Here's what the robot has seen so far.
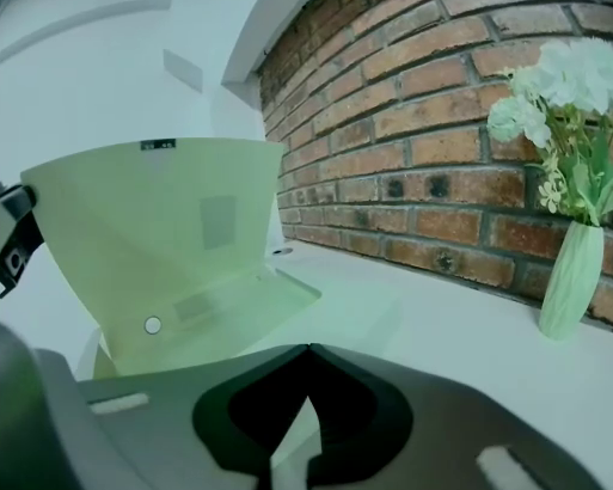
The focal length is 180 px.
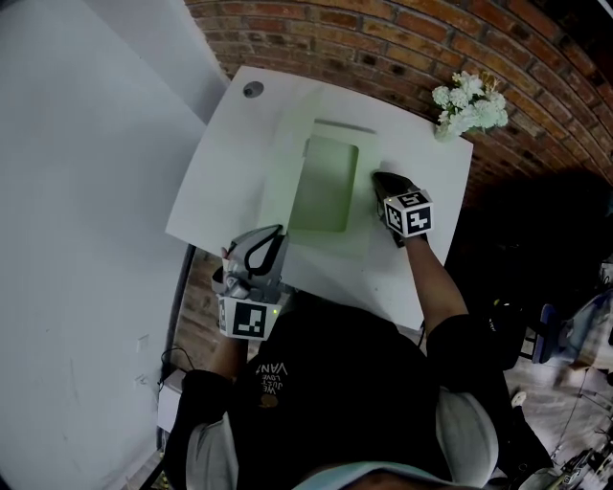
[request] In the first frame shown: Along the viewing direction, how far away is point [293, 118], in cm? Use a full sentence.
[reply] The estimated depth of point [293, 118] from the camera is 47.6 centimetres.
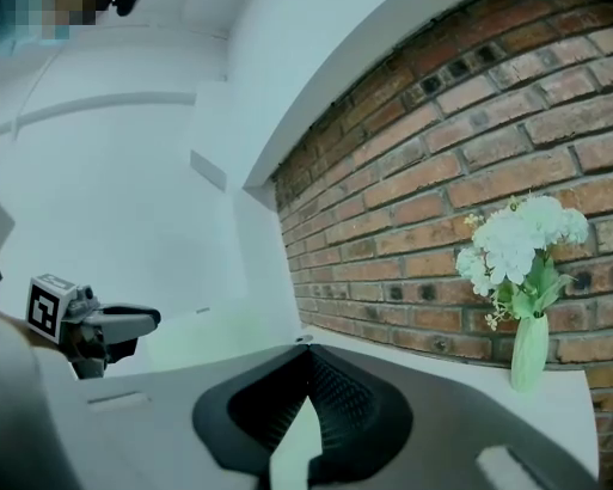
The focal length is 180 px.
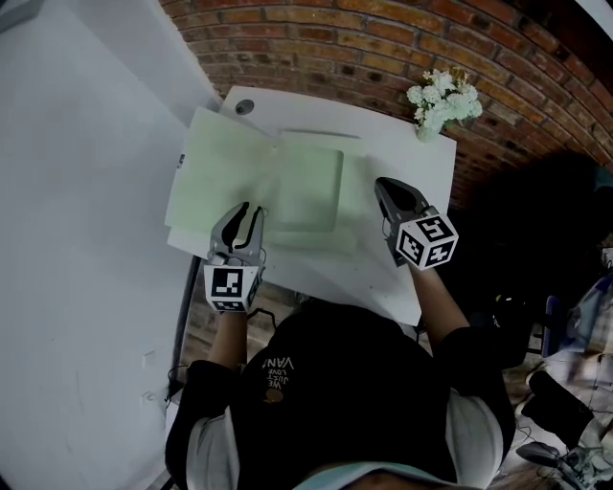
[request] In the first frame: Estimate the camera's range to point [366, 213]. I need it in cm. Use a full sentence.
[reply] The estimated depth of point [366, 213] from the camera is 36.8 centimetres.
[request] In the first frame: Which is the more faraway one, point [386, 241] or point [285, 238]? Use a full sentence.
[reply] Seen from the camera, of point [386, 241] and point [285, 238] the further one is point [285, 238].
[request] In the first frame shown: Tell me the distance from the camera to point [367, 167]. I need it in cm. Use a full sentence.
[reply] Judging by eye, point [367, 167] is 33.3 centimetres from the camera.
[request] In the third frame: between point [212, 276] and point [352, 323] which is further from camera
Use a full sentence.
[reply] Between point [212, 276] and point [352, 323], the object deeper in the scene is point [212, 276].
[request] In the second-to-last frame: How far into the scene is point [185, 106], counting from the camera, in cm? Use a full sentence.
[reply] The camera is separated from point [185, 106] by 78.4 centimetres.
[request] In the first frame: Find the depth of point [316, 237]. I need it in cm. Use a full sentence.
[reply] The camera is separated from point [316, 237] by 54.7 centimetres.
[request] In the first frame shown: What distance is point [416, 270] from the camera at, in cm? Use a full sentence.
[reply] Point [416, 270] appears at a camera distance of 29.9 centimetres.
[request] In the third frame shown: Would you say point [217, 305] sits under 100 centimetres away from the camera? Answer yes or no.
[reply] yes
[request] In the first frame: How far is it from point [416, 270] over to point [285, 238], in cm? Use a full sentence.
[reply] The 3D distance between point [416, 270] and point [285, 238] comes to 53.0 centimetres.
